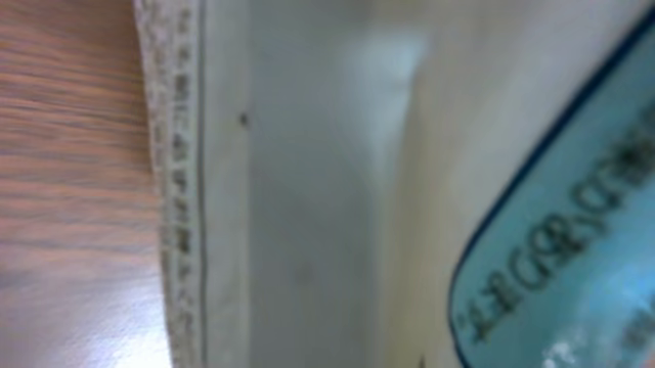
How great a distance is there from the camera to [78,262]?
0.610ft

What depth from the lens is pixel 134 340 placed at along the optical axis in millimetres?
201

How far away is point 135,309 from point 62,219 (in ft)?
0.218

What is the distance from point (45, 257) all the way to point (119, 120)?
0.277 ft

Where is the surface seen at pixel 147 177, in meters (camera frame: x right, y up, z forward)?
(-0.109, 0.004, 0.198)

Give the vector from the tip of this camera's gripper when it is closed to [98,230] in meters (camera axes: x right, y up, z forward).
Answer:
(-0.132, 0.007, 0.094)

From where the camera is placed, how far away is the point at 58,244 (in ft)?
0.595

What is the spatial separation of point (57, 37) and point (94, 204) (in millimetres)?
92

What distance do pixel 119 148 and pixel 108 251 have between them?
61 millimetres

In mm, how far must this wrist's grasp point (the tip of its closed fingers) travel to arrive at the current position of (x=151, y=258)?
152

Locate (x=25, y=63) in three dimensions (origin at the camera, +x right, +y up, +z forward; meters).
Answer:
(-0.157, 0.063, 0.170)

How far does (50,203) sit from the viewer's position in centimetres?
17.8

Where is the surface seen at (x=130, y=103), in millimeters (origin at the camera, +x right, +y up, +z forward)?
(-116, 47, 192)

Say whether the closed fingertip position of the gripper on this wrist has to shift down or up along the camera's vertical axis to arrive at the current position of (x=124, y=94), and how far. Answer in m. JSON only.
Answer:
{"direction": "up", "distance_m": 0.086}

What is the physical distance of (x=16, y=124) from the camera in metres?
0.170

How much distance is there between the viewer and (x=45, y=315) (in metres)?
0.181

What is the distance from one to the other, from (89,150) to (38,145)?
0.074 feet

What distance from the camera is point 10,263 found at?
0.173 metres

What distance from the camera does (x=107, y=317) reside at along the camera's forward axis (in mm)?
194

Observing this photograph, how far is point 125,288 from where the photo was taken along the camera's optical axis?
197 millimetres

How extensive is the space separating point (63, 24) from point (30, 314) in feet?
0.516
